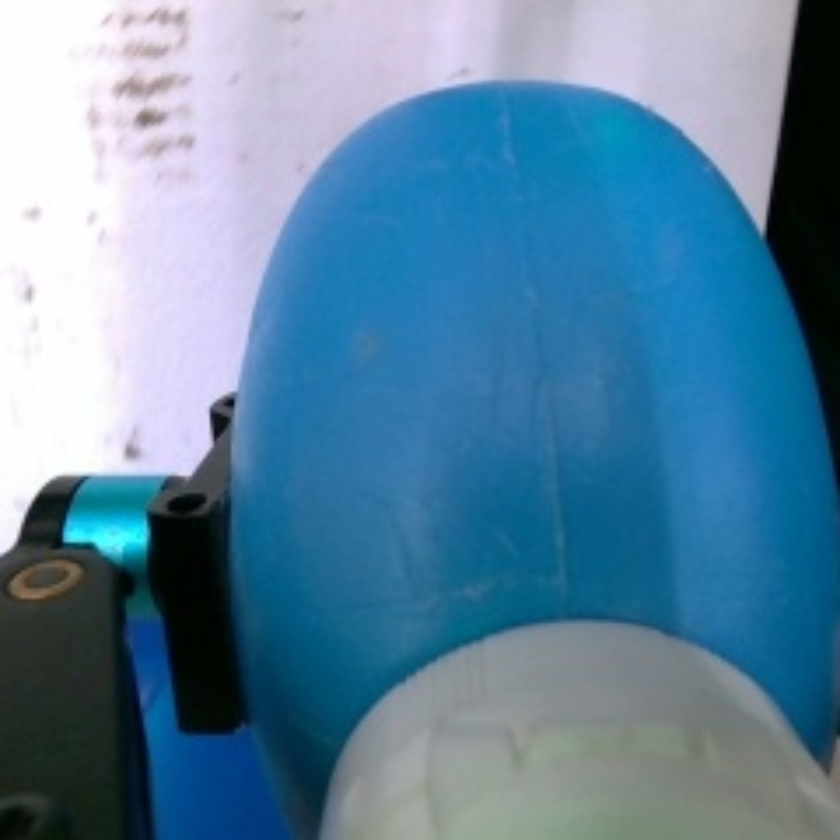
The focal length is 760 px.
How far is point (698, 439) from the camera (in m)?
0.070
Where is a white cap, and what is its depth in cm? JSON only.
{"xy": [579, 729], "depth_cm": 5.3}
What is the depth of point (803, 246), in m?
0.411
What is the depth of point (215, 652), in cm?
8.4
